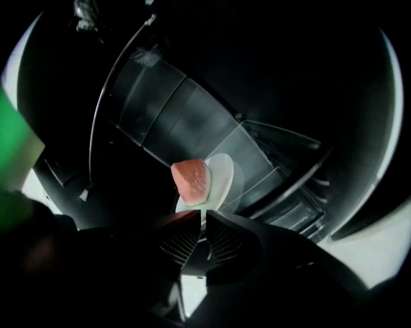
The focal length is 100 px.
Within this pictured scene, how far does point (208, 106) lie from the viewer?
249mm

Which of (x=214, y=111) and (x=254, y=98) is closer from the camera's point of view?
(x=254, y=98)

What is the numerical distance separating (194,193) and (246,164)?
0.819ft

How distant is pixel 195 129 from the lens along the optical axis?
280 millimetres

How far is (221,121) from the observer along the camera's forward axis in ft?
0.888

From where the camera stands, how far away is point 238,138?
28.4cm

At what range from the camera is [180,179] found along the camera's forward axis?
0.147 meters

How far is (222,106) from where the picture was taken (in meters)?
0.249

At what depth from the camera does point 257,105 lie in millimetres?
128

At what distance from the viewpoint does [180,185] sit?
0.481ft

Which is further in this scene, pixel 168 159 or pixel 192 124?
pixel 168 159

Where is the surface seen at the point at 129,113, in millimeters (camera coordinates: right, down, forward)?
(-247, -162, 249)

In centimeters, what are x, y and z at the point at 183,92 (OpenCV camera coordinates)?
(-6.0, -19.4, 23.1)

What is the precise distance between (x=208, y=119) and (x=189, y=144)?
97 mm

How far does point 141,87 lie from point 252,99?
0.984 feet

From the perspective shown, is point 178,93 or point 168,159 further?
point 168,159

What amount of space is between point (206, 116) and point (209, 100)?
0.046 meters
